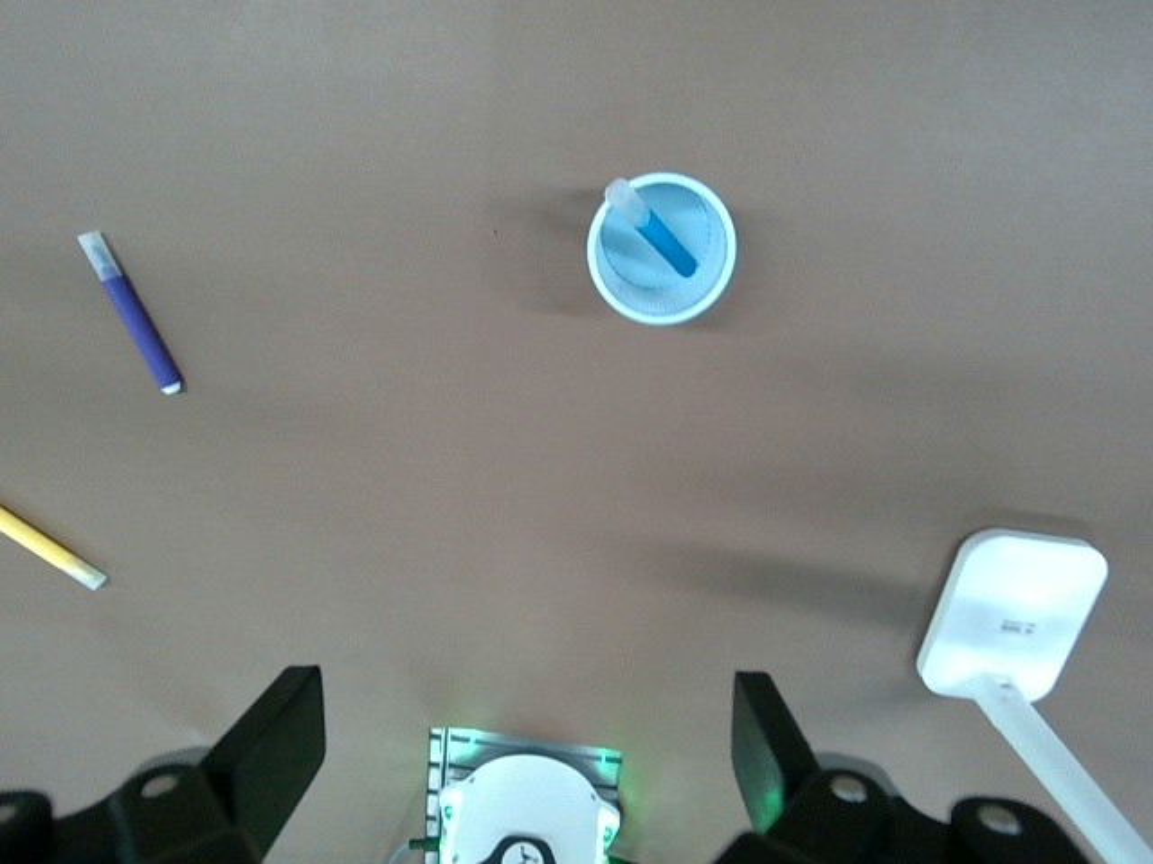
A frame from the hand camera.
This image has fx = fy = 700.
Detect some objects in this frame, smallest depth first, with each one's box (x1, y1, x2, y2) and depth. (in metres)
1. blue marker: [605, 178, 697, 277], 0.402 m
2. light blue cup: [587, 173, 737, 326], 0.519 m
3. blue marker: [77, 232, 184, 394], 0.539 m
4. yellow marker: [0, 506, 106, 590], 0.626 m

